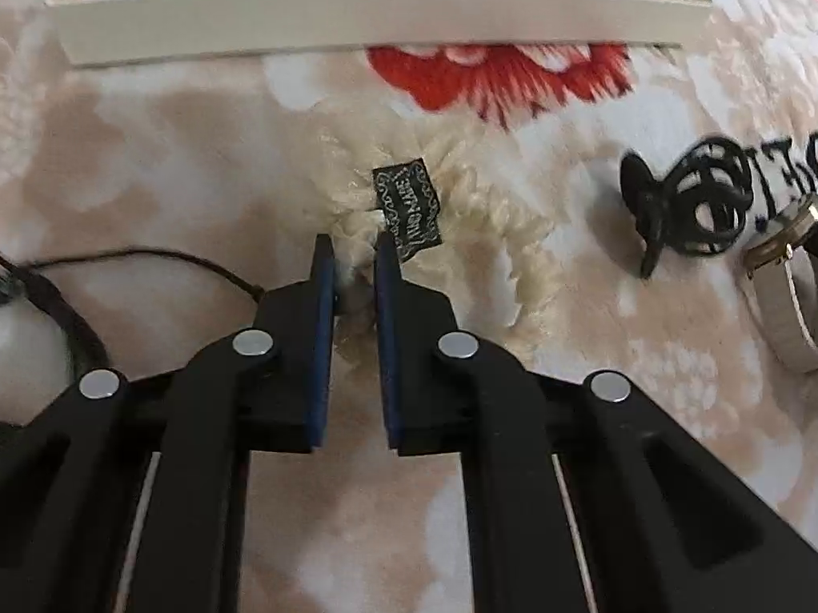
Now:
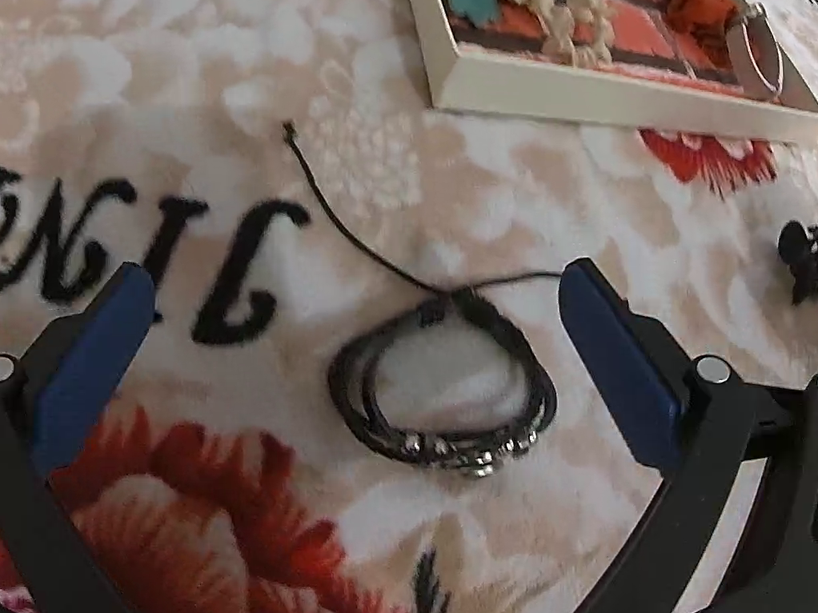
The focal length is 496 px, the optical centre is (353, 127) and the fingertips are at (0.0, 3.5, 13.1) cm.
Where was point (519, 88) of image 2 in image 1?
[151, 24]
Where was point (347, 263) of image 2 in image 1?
out of view
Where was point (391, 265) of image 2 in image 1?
out of view
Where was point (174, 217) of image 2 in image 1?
out of view
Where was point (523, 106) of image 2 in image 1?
[170, 45]
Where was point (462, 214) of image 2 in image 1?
[67, 181]
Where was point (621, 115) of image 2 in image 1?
[328, 34]
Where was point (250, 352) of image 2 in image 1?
out of view
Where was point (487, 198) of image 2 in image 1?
[103, 160]
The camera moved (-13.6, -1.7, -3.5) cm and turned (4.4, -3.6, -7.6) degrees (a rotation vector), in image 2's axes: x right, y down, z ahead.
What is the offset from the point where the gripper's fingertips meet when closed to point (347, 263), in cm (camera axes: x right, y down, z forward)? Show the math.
Same point in image 1: out of view, so can't triangulate
Depth by eye ≈ 16.9 cm
Right of the camera ≈ -0.2 cm
Down from the camera ≈ 4.8 cm
From the fingertips = (right, down, depth) - fingertips = (-0.2, 4.8, 16.9) - (0.0, 3.5, 13.1) = (-0.2, 1.3, 3.8) cm
Is that point where the fingertips would close? no
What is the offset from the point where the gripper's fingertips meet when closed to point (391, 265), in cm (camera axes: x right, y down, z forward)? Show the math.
Same point in image 1: out of view, so can't triangulate
Depth by eye ≈ 17.0 cm
Right of the camera ≈ 1.3 cm
Down from the camera ≈ 4.9 cm
From the fingertips = (right, down, depth) - fingertips = (1.3, 4.9, 17.0) - (0.0, 3.5, 13.1) = (1.3, 1.4, 3.9) cm
Is that point where the fingertips would close? no
